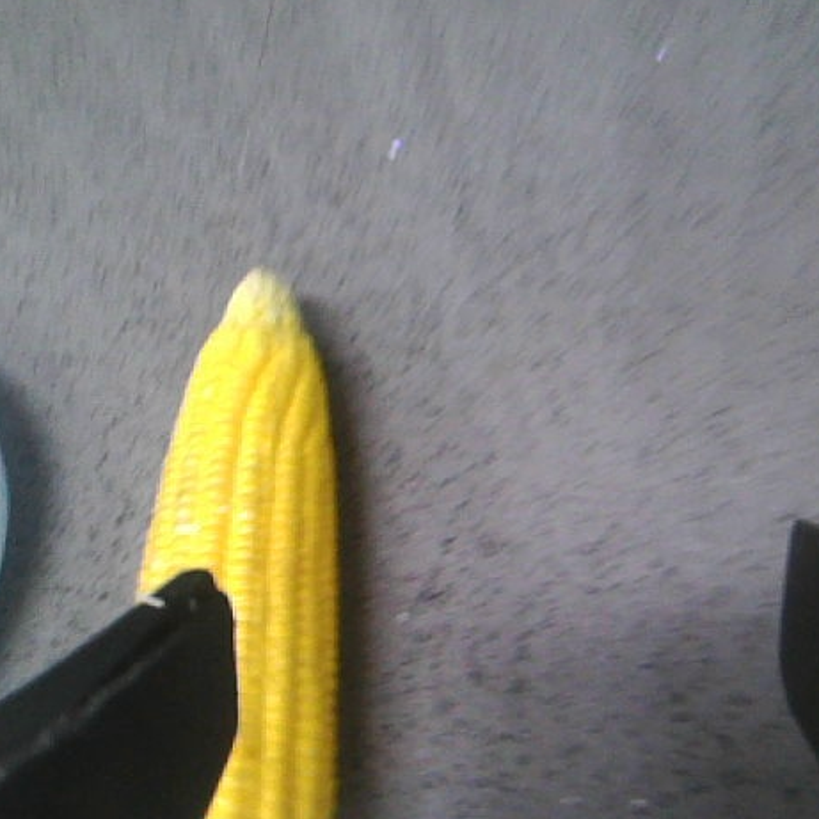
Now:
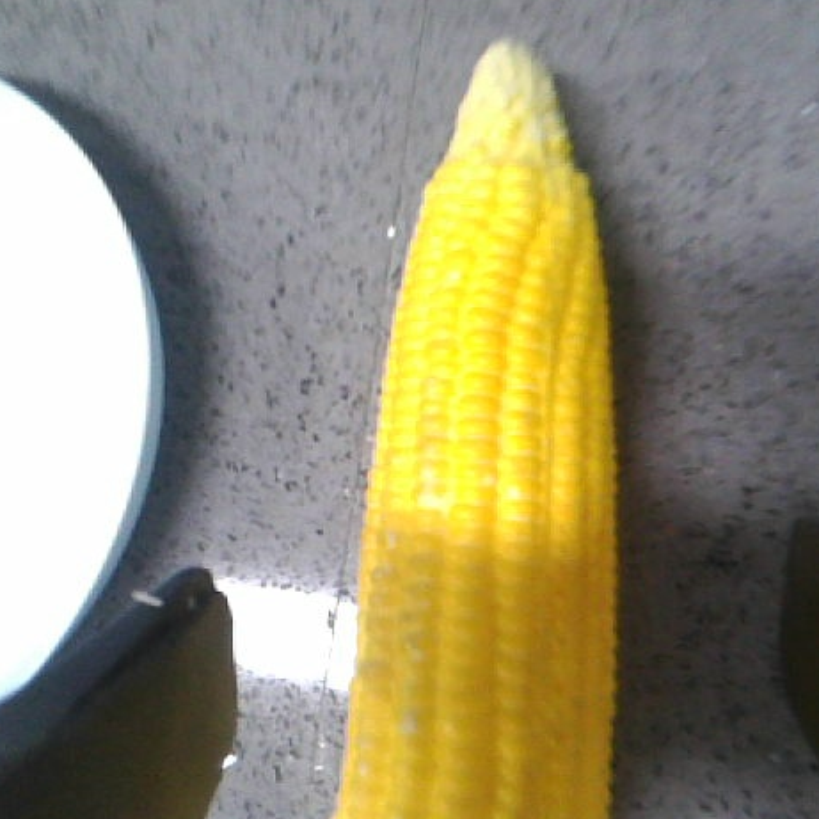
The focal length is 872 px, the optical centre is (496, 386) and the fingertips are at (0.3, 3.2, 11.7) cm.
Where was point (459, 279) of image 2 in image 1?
[211, 395]
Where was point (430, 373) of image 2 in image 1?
[188, 454]
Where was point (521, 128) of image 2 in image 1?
[262, 311]
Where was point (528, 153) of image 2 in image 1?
[264, 324]
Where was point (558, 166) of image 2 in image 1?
[287, 331]
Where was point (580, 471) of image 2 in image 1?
[296, 505]
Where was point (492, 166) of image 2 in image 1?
[239, 331]
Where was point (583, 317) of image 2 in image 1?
[302, 413]
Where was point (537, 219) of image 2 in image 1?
[267, 356]
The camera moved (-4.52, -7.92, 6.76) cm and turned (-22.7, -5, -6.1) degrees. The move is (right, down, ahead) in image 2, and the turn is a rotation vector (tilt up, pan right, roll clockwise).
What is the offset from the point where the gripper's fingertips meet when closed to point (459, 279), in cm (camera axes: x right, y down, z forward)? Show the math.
In image 1: (211, 395)
Lens distortion: small
With the camera's turn undone = (211, 395) rotated by (22.7, 5, 6.1) degrees = (294, 7)
Disparity in y = 7 - 279 = -272 px
Pixels from centre = 7 - 386 = -379 px
Depth = (focal length * move down - pixels from centre * move ahead) / disparity = (872 * (-7.92) - (-379) * 6.76) / (-272) = (-6906.24 - (-2562.04)) / (-272) = -4344.2 / (-272) = 16.0 cm
Right of the camera = (x - centre x) * depth / focal length = (459 - 496) * 16.0 / 872 = -0.7 cm
Down from the camera = (y - centre y) * depth / focal length = (279 - 386) * 16.0 / 872 = -2.0 cm
From the fingertips = (right, down, depth) - fingertips = (-0.7, -2.0, 16.0) - (0.3, 3.2, 11.7) = (-1.0, -5.2, 4.3) cm
Between the fingers? no
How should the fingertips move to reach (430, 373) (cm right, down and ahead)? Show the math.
In image 1: (188, 454)
Lens distortion: small
With the camera's turn undone = (188, 454) rotated by (22.7, 5, 6.1) degrees = (271, 71)
Disparity in y = 71 - 373 = -302 px
Pixels from centre = 71 - 386 = -315 px
Depth = (focal length * move down - pixels from centre * move ahead) / disparity = (872 * (-7.92) - (-315) * 6.76) / (-302) = (-6906.24 - (-2129.4)) / (-302) = -4776.84 / (-302) = 15.8 cm
Right of the camera = (x - centre x) * depth / focal length = (430 - 496) * 15.8 / 872 = -1.2 cm
Down from the camera = (y - centre y) * depth / focal length = (373 - 386) * 15.8 / 872 = -0.2 cm
From the fingertips = (right, down, depth) - fingertips = (-1.2, -0.2, 15.8) - (0.3, 3.2, 11.7) = (-1.5, -3.4, 4.1) cm
Between the fingers? no
